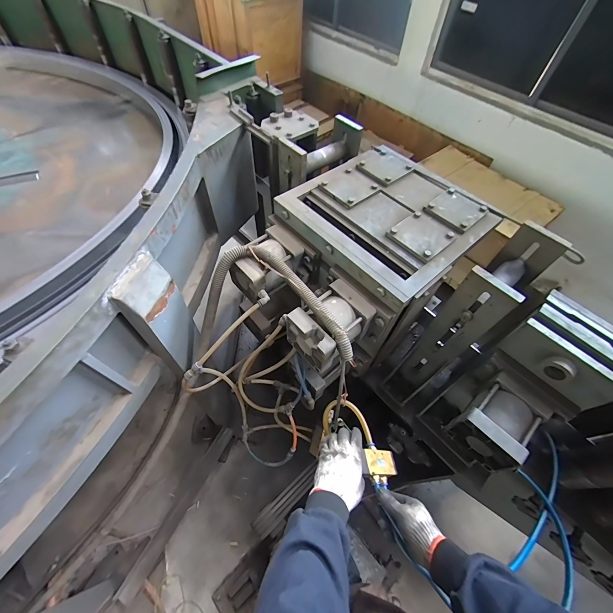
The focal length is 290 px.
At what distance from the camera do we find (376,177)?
855 millimetres

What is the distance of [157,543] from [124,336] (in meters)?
1.058

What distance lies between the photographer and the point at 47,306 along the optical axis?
97.0cm

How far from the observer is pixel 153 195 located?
78.0cm

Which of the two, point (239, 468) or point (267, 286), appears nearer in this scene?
point (267, 286)

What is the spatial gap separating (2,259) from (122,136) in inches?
41.79

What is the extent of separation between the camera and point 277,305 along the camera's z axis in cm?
99.5

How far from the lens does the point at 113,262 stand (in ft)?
2.109

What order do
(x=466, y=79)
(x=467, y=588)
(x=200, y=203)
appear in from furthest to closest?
(x=466, y=79), (x=200, y=203), (x=467, y=588)

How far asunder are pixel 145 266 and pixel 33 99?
173.1 cm

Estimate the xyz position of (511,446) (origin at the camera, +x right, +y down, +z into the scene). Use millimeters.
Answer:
(431, 294, 613)

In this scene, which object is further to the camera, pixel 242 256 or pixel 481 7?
pixel 481 7

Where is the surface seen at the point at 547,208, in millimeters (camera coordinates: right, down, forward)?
(942, -381, 1138)

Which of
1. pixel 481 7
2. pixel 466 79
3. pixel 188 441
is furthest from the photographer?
pixel 188 441

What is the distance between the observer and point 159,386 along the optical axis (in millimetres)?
1533

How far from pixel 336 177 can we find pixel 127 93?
153.7 centimetres

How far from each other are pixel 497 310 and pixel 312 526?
559mm

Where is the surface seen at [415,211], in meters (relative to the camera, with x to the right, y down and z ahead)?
(0.298, -0.260, 0.794)

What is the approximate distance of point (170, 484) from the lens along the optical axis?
4.648 feet

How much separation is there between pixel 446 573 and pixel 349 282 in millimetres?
575

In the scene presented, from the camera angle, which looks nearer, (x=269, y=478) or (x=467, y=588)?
(x=467, y=588)

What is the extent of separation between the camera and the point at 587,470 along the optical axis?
2.242 ft

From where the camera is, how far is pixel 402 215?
79.4 centimetres
